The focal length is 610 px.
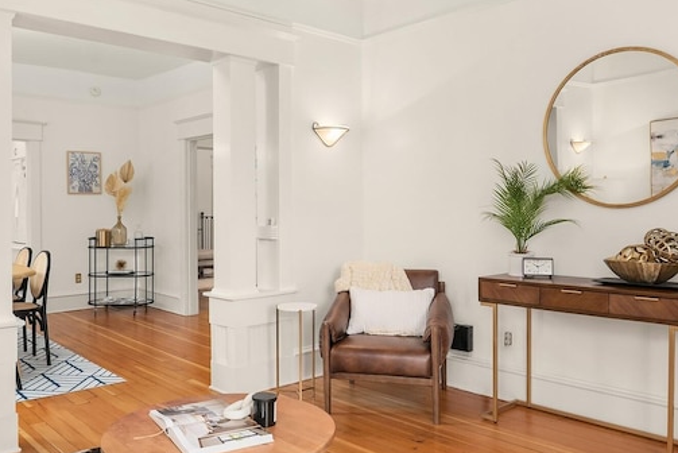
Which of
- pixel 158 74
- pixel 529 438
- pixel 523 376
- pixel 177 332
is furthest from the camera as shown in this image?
pixel 158 74

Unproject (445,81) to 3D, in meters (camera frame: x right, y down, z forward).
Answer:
(0.78, -1.06, 4.48)

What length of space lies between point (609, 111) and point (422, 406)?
2.14 meters

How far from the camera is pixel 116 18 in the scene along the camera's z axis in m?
3.50

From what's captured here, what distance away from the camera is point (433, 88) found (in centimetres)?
456

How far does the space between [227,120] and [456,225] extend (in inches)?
70.8

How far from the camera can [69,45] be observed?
235 inches

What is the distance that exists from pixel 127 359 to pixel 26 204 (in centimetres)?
358

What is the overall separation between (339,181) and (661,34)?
7.73ft

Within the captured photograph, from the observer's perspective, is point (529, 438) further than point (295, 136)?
No

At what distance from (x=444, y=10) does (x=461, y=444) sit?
9.74ft

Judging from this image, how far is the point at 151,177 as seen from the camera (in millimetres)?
7666

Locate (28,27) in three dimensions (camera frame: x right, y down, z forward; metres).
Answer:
(-1.76, -1.13, 3.35)

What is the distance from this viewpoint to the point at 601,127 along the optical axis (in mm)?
3670

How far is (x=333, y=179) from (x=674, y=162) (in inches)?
91.2

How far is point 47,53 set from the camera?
6.32m

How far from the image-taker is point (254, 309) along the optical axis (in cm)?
426

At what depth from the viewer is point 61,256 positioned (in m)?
7.30

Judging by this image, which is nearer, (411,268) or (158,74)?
(411,268)

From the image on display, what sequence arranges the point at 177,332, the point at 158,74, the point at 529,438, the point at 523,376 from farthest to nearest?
the point at 158,74
the point at 177,332
the point at 523,376
the point at 529,438

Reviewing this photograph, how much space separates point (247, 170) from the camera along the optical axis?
14.0ft

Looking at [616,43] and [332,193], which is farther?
[332,193]

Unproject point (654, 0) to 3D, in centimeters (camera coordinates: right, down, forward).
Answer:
(176, -126, 347)
